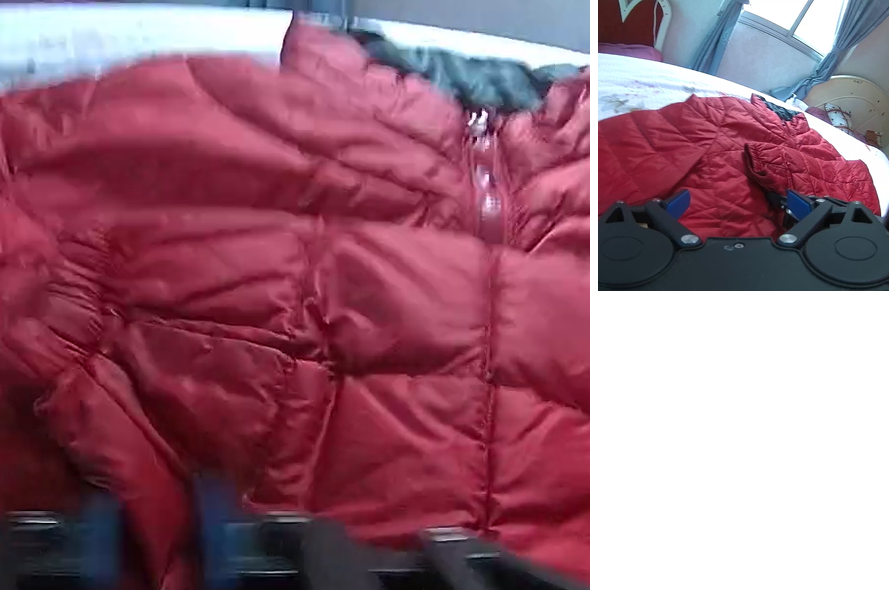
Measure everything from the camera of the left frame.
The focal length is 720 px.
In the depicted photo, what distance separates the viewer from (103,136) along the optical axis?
259 mm

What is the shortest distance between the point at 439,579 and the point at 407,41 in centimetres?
33.4

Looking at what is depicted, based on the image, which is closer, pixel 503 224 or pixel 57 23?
pixel 503 224

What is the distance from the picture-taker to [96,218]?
232 mm

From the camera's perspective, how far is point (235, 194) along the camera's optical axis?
0.810 ft

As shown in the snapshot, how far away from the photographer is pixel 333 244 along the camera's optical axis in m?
0.227

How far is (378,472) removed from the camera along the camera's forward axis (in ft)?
0.560

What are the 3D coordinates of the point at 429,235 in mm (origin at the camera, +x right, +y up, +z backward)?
(45, 20, -237)

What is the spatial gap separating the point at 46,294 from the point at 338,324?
84 mm

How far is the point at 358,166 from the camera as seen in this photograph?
0.857ft

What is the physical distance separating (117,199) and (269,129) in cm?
6.7

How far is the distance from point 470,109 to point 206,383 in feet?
0.651

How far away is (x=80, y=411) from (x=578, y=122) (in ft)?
0.784

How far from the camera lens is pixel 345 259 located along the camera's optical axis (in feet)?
0.717

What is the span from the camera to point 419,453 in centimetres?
17.3

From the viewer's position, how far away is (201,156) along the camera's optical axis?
0.254m

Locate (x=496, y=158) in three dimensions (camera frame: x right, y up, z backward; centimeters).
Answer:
(8.2, 5.4, -28.1)

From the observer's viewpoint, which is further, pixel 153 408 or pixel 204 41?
pixel 204 41

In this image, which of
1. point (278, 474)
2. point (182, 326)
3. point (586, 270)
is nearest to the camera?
point (278, 474)

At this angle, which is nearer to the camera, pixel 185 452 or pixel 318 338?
pixel 185 452

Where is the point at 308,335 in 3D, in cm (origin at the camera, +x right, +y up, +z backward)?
(0.4, -1.1, -19.8)

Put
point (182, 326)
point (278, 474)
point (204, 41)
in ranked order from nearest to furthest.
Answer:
point (278, 474), point (182, 326), point (204, 41)

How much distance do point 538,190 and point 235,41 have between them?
8.69 inches
